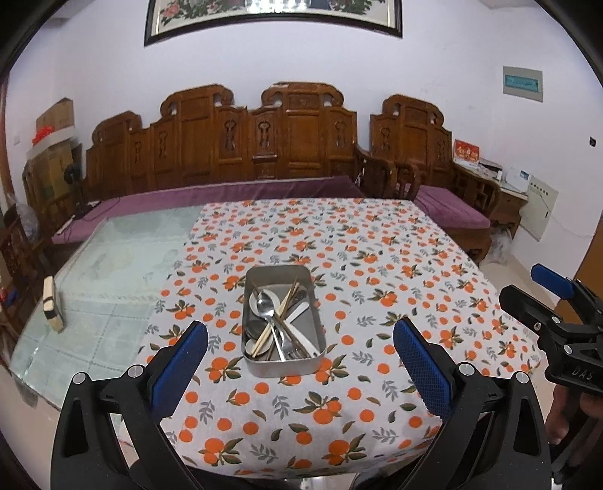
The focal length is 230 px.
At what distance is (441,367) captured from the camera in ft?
0.229

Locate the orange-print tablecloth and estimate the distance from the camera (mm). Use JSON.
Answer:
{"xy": [339, 264], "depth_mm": 546}

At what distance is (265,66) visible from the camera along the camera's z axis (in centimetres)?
109.0

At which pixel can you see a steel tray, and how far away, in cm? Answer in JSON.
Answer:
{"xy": [283, 367], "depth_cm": 30.1}

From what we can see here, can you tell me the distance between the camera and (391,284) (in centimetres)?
49.1

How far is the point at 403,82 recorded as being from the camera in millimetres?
1173

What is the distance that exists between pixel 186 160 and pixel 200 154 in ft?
0.337

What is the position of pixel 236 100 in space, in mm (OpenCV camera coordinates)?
(-417, -1000, 1202)

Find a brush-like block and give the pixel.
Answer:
[52,303]

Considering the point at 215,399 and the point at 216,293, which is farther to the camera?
the point at 216,293

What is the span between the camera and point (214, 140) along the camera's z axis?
1.273 meters

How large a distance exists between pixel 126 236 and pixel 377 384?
2.780 ft

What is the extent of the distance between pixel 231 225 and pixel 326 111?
1.083 meters

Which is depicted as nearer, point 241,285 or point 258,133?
point 241,285

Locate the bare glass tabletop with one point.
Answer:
(112, 264)

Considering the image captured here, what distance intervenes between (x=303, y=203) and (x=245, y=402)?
680 millimetres

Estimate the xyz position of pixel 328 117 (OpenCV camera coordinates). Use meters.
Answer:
(0.177, -0.889, 1.284)

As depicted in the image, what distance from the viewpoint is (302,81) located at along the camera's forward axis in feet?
3.839

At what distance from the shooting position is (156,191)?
1306mm

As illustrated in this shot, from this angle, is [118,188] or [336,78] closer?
[336,78]

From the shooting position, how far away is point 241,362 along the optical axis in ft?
1.102
